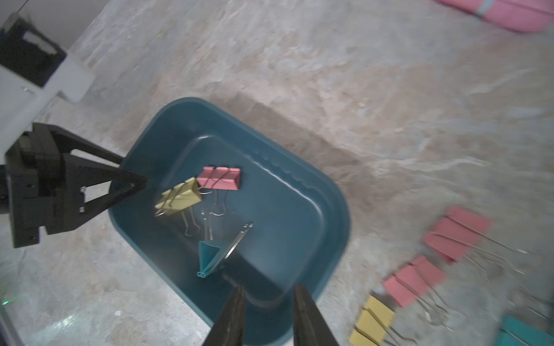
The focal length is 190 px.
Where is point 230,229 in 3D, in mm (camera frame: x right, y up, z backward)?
(-49, -55, -249)

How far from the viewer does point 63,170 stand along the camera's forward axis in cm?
16.5

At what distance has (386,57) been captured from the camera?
0.861 ft

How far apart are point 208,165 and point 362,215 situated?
207 millimetres

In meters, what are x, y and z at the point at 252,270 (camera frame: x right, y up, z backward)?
(-0.020, -0.098, -0.235)

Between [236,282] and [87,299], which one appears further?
[87,299]

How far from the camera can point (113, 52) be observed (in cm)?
35.9

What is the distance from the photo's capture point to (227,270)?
239 millimetres

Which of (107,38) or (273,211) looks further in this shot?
(107,38)

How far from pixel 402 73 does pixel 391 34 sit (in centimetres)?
6.0

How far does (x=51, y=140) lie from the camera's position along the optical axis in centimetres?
17.0

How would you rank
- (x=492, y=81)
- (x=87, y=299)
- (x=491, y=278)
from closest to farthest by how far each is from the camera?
(x=491, y=278) → (x=492, y=81) → (x=87, y=299)

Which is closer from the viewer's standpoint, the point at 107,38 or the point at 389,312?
the point at 389,312

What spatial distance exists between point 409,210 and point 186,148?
0.964 ft

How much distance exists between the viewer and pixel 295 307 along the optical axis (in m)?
0.09

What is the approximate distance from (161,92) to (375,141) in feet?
1.09

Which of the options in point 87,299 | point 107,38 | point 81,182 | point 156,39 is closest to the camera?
point 81,182

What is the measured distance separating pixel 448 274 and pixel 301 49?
0.32 metres

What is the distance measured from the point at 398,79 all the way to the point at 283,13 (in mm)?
199

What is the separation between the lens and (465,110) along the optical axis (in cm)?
23.2

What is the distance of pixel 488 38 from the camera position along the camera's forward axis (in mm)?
244

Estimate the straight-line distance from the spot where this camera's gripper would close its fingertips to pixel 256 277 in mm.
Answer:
149

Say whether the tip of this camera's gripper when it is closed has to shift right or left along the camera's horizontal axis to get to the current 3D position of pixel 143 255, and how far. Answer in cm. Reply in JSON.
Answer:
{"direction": "left", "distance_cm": 12.7}

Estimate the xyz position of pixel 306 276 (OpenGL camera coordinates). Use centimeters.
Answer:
(4.2, -9.5, -21.3)

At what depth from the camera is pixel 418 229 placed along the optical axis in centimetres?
21.6

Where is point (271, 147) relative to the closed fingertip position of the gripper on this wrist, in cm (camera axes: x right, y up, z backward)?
(0.2, 8.4, -10.2)

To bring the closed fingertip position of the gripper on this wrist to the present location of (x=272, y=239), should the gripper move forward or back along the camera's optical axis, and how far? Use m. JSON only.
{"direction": "forward", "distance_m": 0.143}
